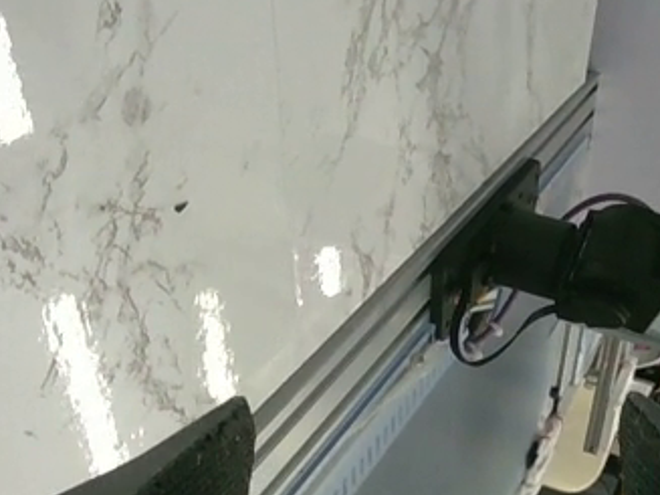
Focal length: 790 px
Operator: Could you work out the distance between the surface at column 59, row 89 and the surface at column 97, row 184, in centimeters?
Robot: Approximately 3.4 cm
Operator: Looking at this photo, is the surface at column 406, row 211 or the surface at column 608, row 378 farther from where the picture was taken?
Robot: The surface at column 608, row 378
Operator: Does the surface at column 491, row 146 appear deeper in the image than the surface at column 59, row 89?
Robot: Yes
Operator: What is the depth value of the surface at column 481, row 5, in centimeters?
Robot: Approximately 50.1 cm
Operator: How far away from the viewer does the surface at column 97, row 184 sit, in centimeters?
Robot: Approximately 26.6 cm
